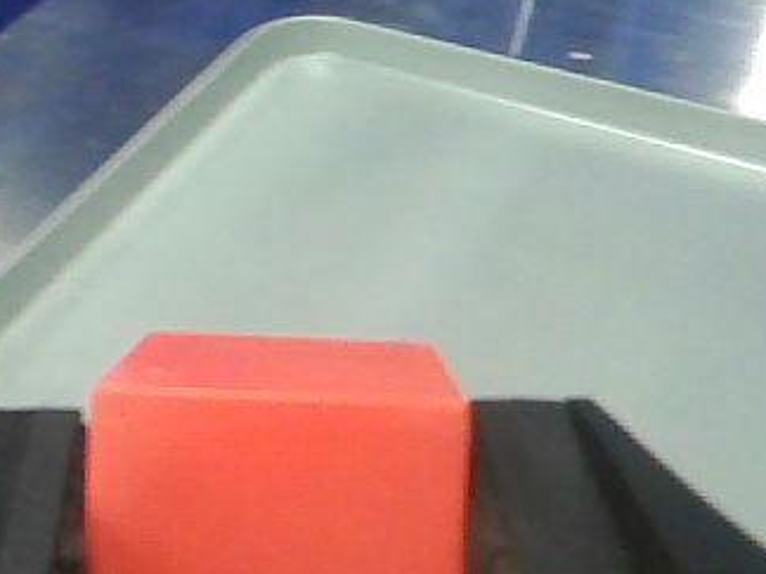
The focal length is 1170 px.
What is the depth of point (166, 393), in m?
0.099
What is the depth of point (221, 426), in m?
0.098
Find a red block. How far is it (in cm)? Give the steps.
Pixel: (277, 492)
Edge pixels: (82, 546), (467, 561)
Apparent size = √((467 − 82)² + (561 − 546)²) = 385 px
True size ≈ 3.3 cm
Depth = focal length × true size / apparent size = 1170 × 3.3 / 385 = 10.0 cm
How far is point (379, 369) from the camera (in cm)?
11.0
